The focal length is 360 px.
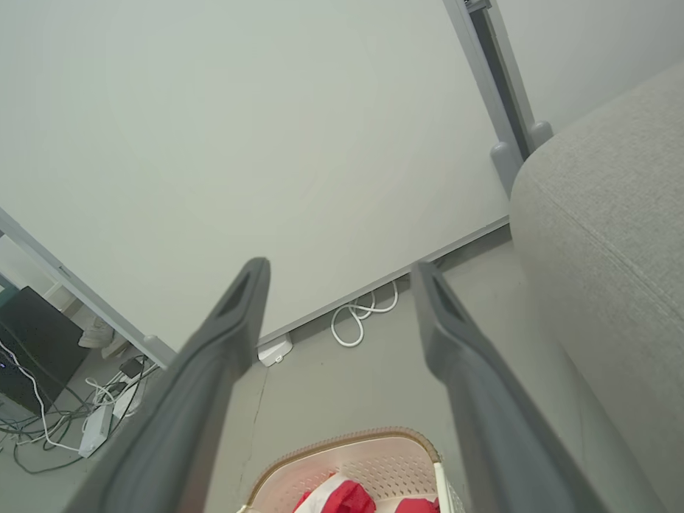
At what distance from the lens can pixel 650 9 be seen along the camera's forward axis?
584mm

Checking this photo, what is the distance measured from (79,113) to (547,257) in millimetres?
814

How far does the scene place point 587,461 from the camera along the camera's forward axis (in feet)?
1.520

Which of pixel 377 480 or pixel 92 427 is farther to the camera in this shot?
pixel 92 427

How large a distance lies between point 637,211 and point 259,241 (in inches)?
27.08

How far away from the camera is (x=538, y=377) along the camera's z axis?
0.582m

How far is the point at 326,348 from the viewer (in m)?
0.925

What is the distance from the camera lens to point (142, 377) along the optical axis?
134.0cm

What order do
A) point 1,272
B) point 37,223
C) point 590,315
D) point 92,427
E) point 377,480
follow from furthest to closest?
point 1,272 → point 92,427 → point 37,223 → point 377,480 → point 590,315

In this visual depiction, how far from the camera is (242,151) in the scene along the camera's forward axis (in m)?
0.710

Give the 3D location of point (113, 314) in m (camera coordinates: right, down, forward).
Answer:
(-0.585, 0.148, 0.919)

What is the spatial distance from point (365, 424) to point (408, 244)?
390 mm

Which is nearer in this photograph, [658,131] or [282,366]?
[658,131]

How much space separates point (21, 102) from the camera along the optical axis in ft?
2.143

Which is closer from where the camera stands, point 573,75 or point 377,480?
point 377,480

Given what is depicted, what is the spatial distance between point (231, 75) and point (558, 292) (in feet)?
2.021

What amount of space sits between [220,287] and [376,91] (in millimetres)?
570

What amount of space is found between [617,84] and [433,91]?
1.148ft

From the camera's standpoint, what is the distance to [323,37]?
61.0cm

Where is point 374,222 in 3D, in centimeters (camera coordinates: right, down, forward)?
(7.1, -7.6, 79.7)

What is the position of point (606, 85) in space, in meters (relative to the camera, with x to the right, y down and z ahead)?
(0.495, -0.322, 0.654)

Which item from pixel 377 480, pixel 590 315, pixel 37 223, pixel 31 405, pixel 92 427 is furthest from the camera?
pixel 31 405

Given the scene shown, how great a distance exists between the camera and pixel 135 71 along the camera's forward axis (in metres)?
0.631
